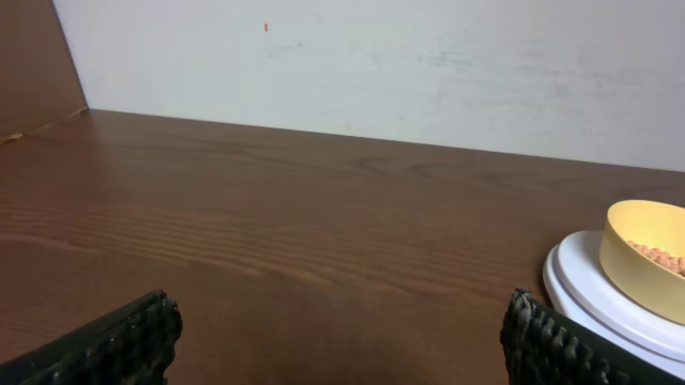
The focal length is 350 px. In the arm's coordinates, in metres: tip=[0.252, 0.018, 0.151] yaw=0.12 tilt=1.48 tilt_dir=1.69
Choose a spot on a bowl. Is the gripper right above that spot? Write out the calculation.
Bowl: pixel (645, 222)
Spot straight below the gripper: below the picture
Error right in the picture ~ 0.287 m
Error up in the picture ~ 0.199 m
Picture right, in the arm's axes = (cos(yaw), sin(yaw)) = (cos(0.12), sin(0.12)) = (0.993, 0.120)
Picture up, in the arm's axes = (-sin(yaw), cos(yaw)) = (-0.120, 0.993)
Move = error right * picture right + error up * picture up = 0.287 * (0.993, 0.120) + 0.199 * (-0.120, 0.993) = (0.261, 0.232) m
Target = tip + move = (0.252, 0.018) + (0.261, 0.232) = (0.513, 0.250) m
Distance to move = sqrt(0.261**2 + 0.232**2) = 0.349 m
Lined up (within 0.02 m)? 0.349 >= 0.02, so no
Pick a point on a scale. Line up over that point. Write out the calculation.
Scale: pixel (585, 297)
Spot straight below the gripper: below the picture
Error right in the picture ~ 0.202 m
Error up in the picture ~ 0.132 m
Picture right, in the arm's axes = (cos(yaw), sin(yaw)) = (cos(0.12), sin(0.12)) = (0.993, 0.120)
Picture up, in the arm's axes = (-sin(yaw), cos(yaw)) = (-0.120, 0.993)
Move = error right * picture right + error up * picture up = 0.202 * (0.993, 0.120) + 0.132 * (-0.120, 0.993) = (0.185, 0.155) m
Target = tip + move = (0.252, 0.018) + (0.185, 0.155) = (0.437, 0.173) m
Distance to move = sqrt(0.185**2 + 0.155**2) = 0.241 m
Lined up before the move (within 0.02 m)? 0.241 >= 0.02, so no
